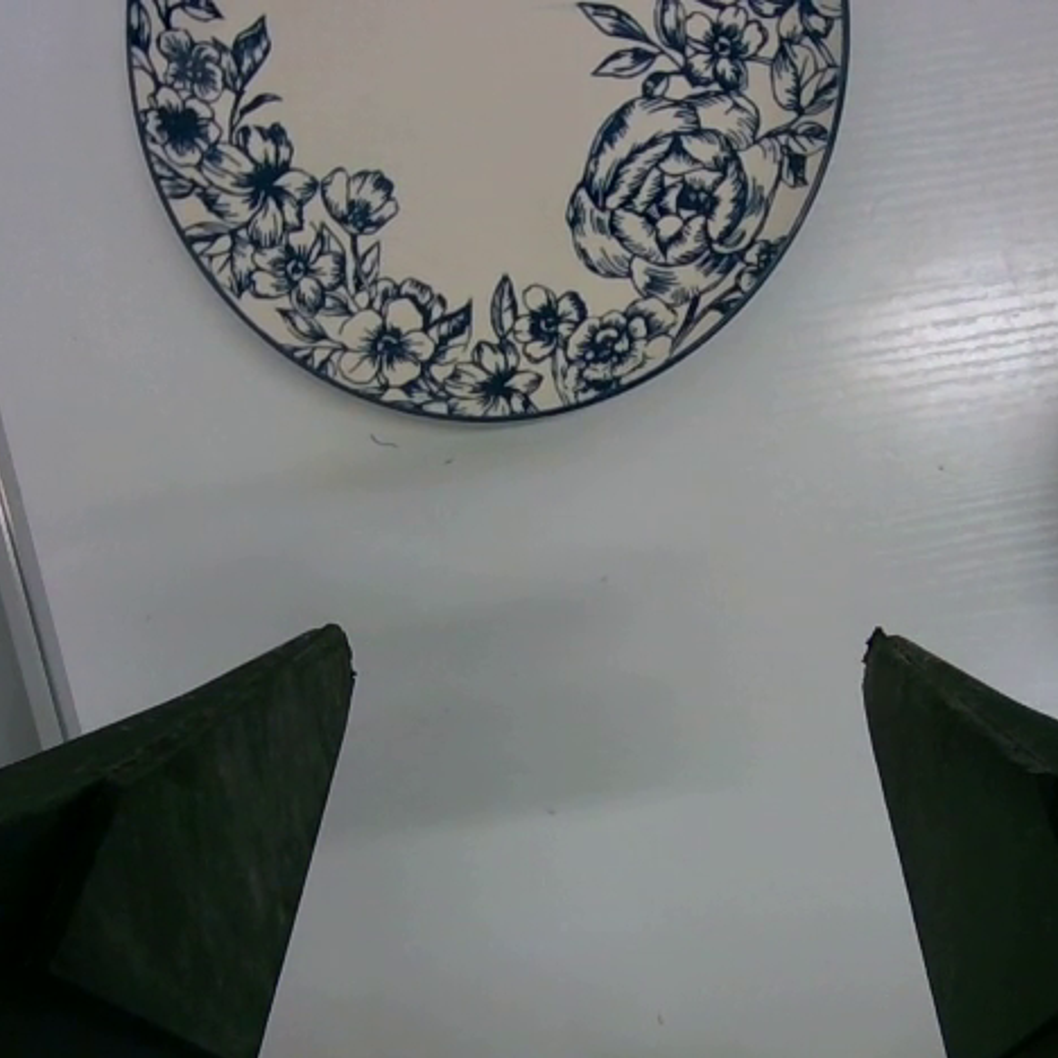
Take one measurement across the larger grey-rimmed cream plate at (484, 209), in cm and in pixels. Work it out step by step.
True size ≈ 19.6 cm
Opposite edges: (168, 210), (805, 210)
Size in the image = 805 - 168 = 637 px
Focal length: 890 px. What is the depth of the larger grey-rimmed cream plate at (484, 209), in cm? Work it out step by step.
Depth = focal length × true size / size in the image = 890 × 19.6 / 637 = 27.4 cm
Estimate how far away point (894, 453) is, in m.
0.289
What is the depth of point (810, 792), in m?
0.307
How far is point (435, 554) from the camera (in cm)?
30.6
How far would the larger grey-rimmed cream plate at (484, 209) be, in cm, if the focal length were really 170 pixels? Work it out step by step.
Depth = focal length × true size / size in the image = 170 × 19.6 / 637 = 5.2 cm
